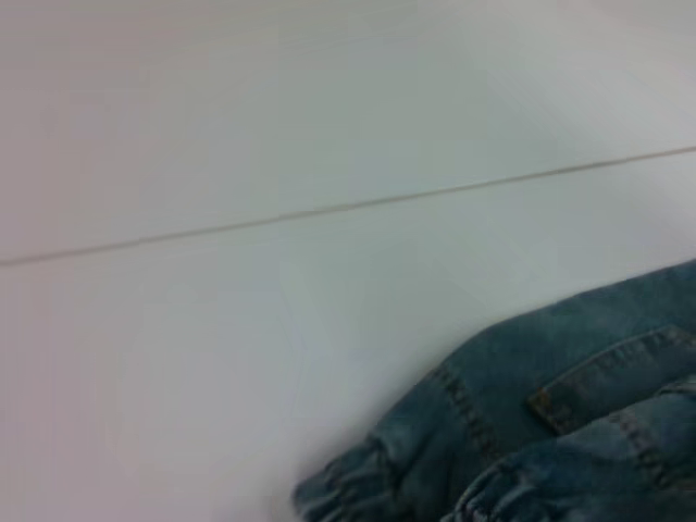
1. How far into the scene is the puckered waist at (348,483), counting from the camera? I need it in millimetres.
Somewhere near 260 mm.
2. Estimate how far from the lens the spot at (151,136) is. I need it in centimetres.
It's 44.1 cm away.
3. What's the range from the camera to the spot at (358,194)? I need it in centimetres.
It's 42.4 cm away.
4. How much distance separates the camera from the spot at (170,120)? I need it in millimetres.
457 mm or so.
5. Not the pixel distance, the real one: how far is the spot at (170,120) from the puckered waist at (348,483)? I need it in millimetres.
About 296 mm apart.
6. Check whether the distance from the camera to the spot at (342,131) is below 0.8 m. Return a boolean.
True
